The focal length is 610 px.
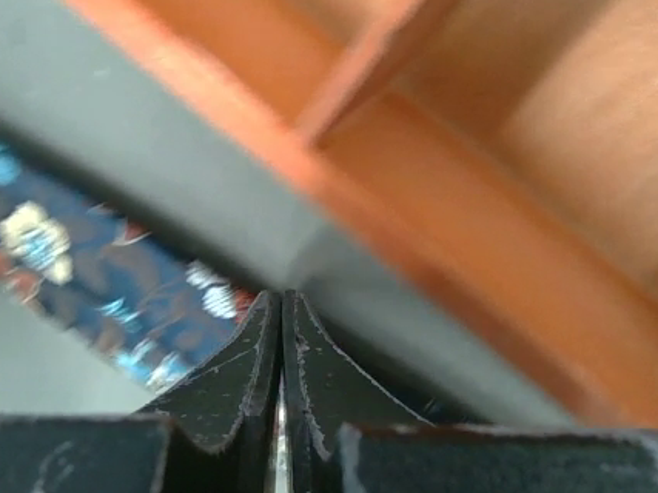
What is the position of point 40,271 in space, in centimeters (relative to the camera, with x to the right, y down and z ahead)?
(-8.4, 0.7, 17.2)

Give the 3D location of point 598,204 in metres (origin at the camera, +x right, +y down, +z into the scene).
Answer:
(0.052, -0.008, 0.118)

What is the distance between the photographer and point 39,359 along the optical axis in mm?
212

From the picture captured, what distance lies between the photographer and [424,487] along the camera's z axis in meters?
0.032

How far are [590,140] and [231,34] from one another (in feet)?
0.225

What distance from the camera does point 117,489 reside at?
0.031 m

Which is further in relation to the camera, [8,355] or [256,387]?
[8,355]

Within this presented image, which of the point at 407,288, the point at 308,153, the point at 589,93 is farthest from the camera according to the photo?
the point at 407,288

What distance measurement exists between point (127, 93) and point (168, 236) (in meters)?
0.040

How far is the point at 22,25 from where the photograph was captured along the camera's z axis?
0.151 metres

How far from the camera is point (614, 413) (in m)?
0.086

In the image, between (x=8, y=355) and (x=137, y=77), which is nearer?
(x=137, y=77)

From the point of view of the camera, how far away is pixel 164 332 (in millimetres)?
160

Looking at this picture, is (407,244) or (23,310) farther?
(23,310)

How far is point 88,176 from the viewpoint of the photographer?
6.52 inches

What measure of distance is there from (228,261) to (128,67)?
0.183 ft

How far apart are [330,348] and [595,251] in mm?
57

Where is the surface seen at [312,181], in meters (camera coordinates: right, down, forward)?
(-0.002, -0.009, 0.086)

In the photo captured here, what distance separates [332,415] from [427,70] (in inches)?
2.81

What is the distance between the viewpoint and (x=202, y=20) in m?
0.092

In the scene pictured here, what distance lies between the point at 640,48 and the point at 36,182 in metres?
0.144

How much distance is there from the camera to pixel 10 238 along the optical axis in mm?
168

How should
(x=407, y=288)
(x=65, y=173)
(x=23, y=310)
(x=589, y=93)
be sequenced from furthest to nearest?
1. (x=23, y=310)
2. (x=65, y=173)
3. (x=407, y=288)
4. (x=589, y=93)
